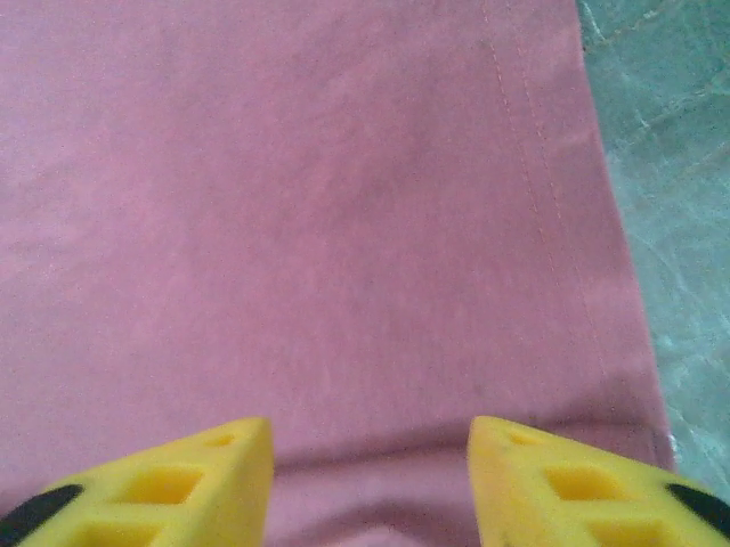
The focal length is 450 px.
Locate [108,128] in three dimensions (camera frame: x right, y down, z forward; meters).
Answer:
(-0.089, -0.049, 0.151)

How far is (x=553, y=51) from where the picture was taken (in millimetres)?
123

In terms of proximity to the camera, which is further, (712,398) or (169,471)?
(712,398)

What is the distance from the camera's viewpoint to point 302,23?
0.441ft

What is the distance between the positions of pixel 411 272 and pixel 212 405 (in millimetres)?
87

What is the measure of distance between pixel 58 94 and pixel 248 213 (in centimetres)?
8.0

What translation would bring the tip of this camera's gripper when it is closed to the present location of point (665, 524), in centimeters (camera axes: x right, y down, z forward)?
(3.7, -0.3, -3.7)

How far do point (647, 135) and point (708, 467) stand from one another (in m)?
0.101

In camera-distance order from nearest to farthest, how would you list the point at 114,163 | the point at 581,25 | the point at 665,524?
the point at 665,524 → the point at 581,25 → the point at 114,163

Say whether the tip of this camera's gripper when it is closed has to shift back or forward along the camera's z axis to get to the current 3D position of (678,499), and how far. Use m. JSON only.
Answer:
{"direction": "back", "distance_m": 0.033}

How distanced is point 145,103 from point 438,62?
0.097m

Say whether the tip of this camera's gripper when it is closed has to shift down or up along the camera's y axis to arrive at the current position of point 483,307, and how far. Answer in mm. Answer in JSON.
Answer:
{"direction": "up", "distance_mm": 24}

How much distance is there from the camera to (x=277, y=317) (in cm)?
15.1

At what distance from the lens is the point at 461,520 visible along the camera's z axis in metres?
0.150

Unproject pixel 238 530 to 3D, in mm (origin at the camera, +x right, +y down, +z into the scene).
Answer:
(-21, 43, 72)

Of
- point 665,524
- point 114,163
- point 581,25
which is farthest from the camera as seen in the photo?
point 114,163

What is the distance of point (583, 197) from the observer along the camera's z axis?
0.128 m

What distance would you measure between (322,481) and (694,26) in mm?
177

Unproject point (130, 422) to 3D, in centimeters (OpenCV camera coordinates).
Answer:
(-9.1, 5.8, 16.8)

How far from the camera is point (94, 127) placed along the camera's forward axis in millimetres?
152

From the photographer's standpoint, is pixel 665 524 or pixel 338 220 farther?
pixel 338 220

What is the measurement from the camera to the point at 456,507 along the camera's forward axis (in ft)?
0.490

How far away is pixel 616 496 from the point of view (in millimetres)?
66

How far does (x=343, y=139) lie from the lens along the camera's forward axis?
0.138 metres

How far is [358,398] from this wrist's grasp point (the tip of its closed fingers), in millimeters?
57

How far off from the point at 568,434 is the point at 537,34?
119 millimetres

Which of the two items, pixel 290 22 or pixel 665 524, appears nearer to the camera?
pixel 665 524
